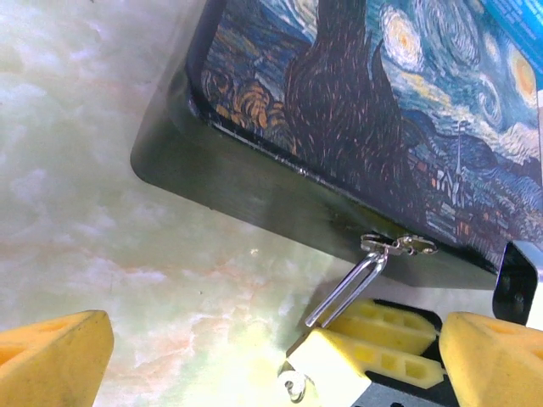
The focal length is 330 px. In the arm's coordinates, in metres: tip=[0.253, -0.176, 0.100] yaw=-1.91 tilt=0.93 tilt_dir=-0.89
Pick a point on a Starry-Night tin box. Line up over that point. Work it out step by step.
Starry-Night tin box: pixel (325, 122)
Going straight down, the gripper lands at: (176, 296)
Gap right in the picture ≈ 0.021 m
Gap up in the picture ≈ 0.064 m
Picture right, in the arm's axes = (cos(yaw), sin(yaw)) = (cos(-1.91), sin(-1.91)) = (-0.333, -0.943)
Picture up, in the arm's axes = (-sin(yaw), cos(yaw)) = (0.943, -0.333)
Move = gap right * picture right + gap up * picture up = 0.021 * (-0.333, -0.943) + 0.064 * (0.943, -0.333) = (0.053, -0.041) m
New position = tip + move = (0.253, -0.176) + (0.053, -0.041) = (0.306, -0.217) m
Length of the move = sqrt(0.053^2 + (-0.041)^2) = 0.067 m
Lined up before the move (within 0.02 m)? 0.067 >= 0.02, so no
